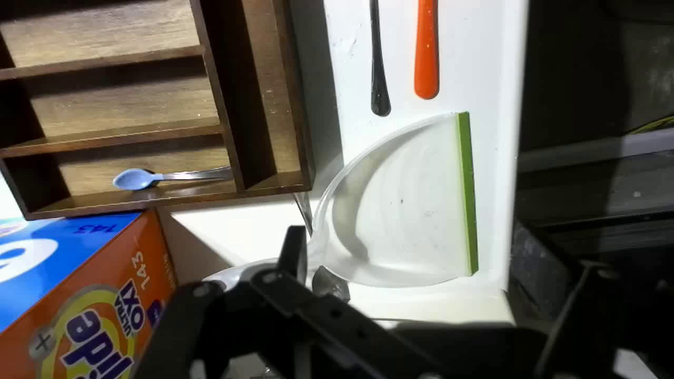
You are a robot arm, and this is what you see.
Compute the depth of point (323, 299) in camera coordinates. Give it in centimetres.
9.7 cm or so.
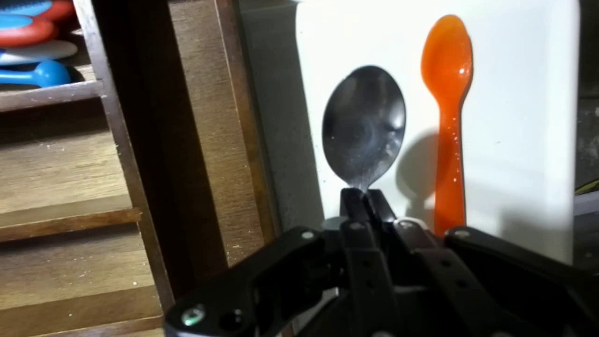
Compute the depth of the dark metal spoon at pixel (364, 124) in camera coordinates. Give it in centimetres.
15.3 cm or so.
